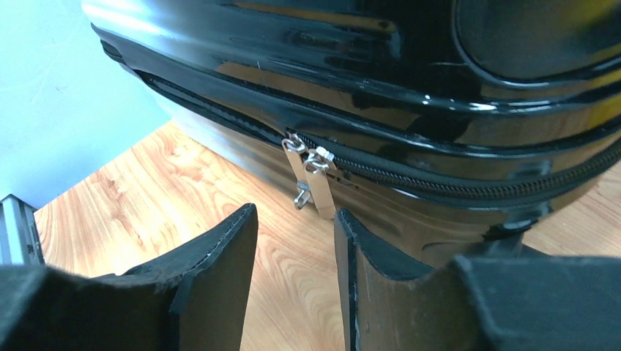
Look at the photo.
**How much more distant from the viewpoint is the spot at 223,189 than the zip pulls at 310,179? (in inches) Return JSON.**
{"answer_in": 6.0}

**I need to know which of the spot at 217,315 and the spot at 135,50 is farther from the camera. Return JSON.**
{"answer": "spot at 135,50"}

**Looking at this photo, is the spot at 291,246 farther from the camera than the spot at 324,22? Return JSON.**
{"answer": true}

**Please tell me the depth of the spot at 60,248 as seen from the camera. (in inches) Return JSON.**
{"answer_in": 12.4}

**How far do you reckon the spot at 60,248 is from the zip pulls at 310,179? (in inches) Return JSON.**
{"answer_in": 11.9}

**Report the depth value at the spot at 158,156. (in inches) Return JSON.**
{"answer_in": 14.5}

